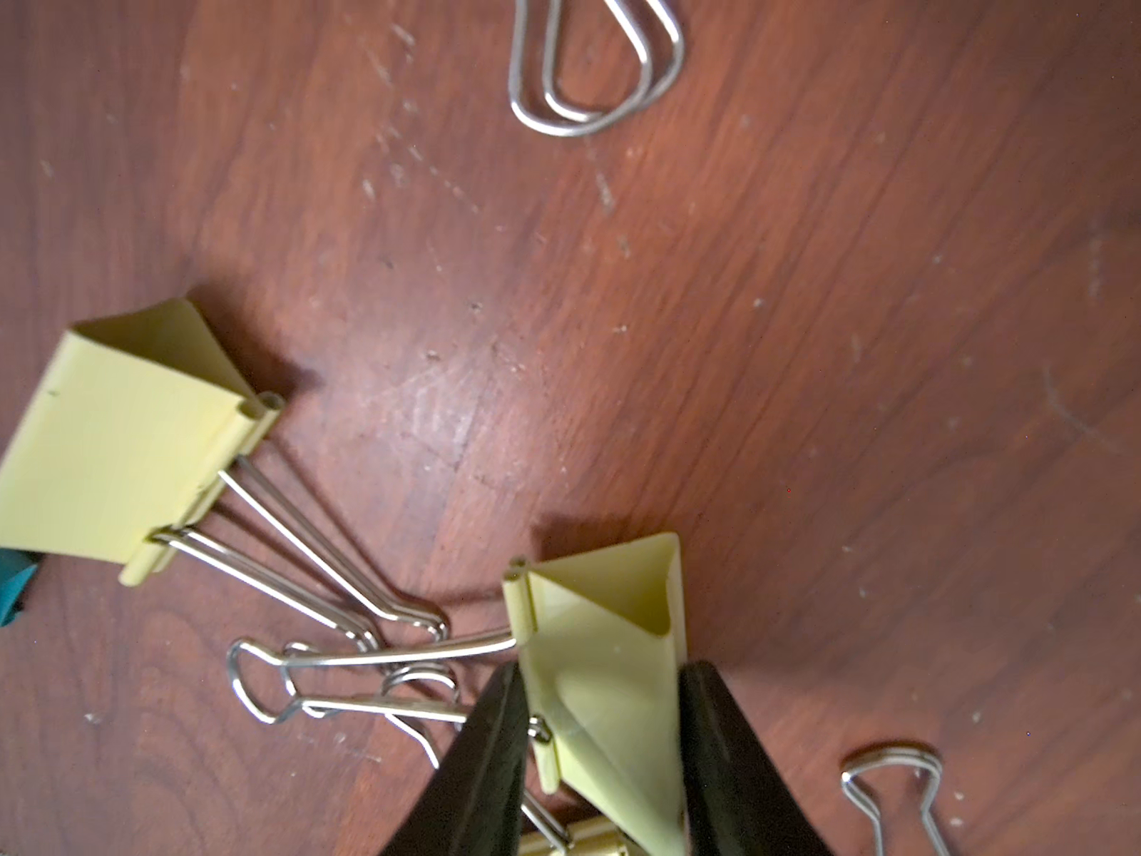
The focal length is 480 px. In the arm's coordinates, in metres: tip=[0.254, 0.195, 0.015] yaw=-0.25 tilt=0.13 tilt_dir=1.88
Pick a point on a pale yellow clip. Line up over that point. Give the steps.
Pale yellow clip: at (143, 414)
Going straight down, the gripper lands at: (613, 695)
Offset right in the picture ≈ -0.076 m
Offset up in the picture ≈ 0.054 m
Picture right, in the arm's axes = (cos(yaw), sin(yaw)) = (cos(-0.25), sin(-0.25)) = (0.969, -0.247)
Picture up, in the arm's axes = (-sin(yaw), cos(yaw)) = (0.247, 0.969)
Move = offset right × picture right + offset up × picture up = -0.076 × (0.969, -0.247) + 0.054 × (0.247, 0.969) = (-0.060, 0.071) m
Target = tip + move = (0.254, 0.195) + (-0.060, 0.071) = (0.194, 0.266) m
Length of the move = √((-0.060)² + 0.071²) = 0.093 m
Lined up before moving (within 0.02 m)? 0.093 ≥ 0.02, so no
